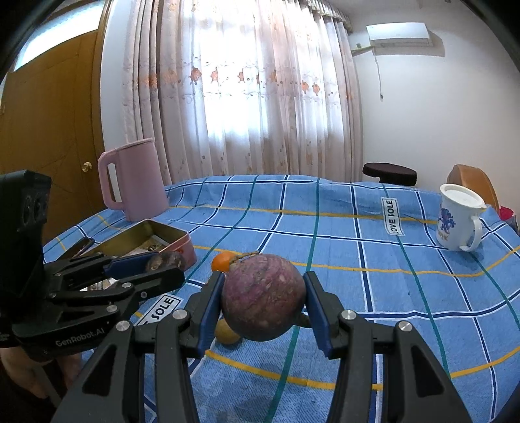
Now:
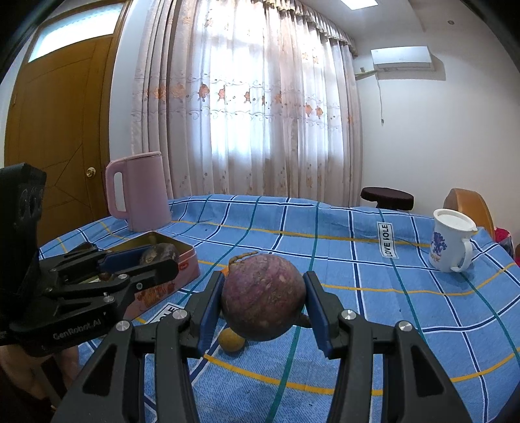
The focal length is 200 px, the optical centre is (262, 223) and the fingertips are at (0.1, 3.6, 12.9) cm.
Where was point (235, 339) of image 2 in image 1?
[231, 331]
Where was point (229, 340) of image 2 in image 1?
[225, 332]
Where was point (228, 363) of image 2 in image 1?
[225, 356]
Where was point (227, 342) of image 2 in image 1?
[224, 334]
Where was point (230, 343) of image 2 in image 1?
[226, 335]
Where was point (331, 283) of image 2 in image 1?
[335, 265]
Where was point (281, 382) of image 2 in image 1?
[281, 377]
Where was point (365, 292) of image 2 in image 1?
[371, 274]
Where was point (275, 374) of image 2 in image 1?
[275, 368]
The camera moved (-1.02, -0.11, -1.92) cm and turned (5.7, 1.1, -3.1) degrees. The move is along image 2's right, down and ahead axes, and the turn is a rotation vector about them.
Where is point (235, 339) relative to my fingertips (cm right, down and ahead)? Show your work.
In image 1: (231, 331)
Lens distortion: too large to triangulate
Estimated depth ≈ 16.6 cm
Right of the camera ≈ -2.5 cm
Down from the camera ≈ 11.0 cm
From the fingertips = (right, down, depth) − fingertips = (-2.5, 11.0, 16.6) − (0.1, 3.6, 12.9) = (-2.6, 7.4, 3.7) cm
Between the fingers? no
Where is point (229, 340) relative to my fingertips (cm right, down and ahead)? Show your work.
In image 1: (225, 332)
Lens distortion: large, but it mostly cancels out here
With the camera's turn undone = (225, 332) rotated by (-5.7, -1.1, 3.1) degrees = (212, 357)
Shift in x = 212 − 229 = -17 px
Pixels from centre = 212 − 262 = -50 px
Depth = (focal length × move right − pixels from centre × move ahead) ÷ shift = (200 × (-1.02) − (-50) × (-1.92)) ÷ (-17) = (-204 − 96) ÷ (-17) = -300 ÷ (-17) = 17.6 cm
Right of the camera ≈ -3.3 cm
Down from the camera ≈ 11.8 cm
From the fingertips = (right, down, depth) − fingertips = (-3.3, 11.8, 17.6) − (0.1, 3.6, 12.9) = (-3.4, 8.2, 4.7) cm
Between the fingers? no
